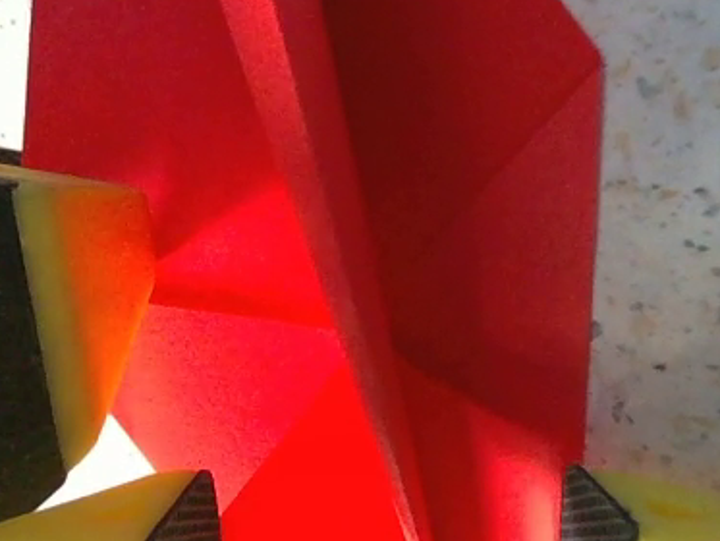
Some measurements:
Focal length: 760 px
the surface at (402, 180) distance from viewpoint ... 10.4 centimetres.
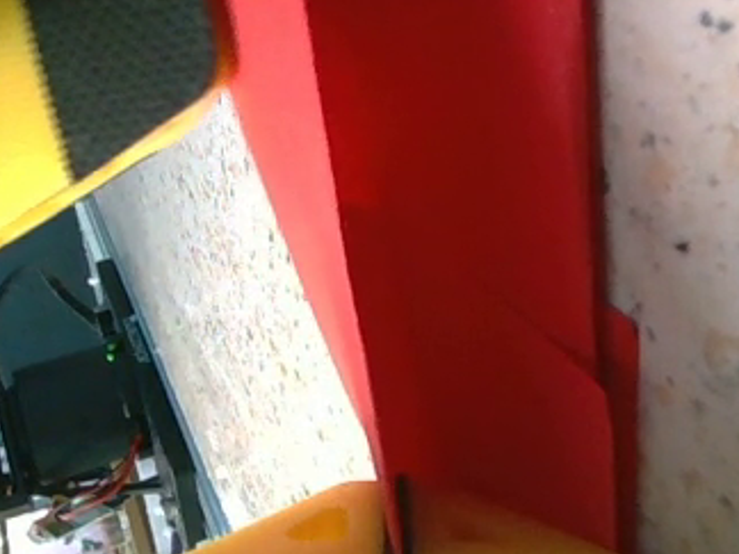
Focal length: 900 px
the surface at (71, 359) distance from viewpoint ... 48.8 centimetres.
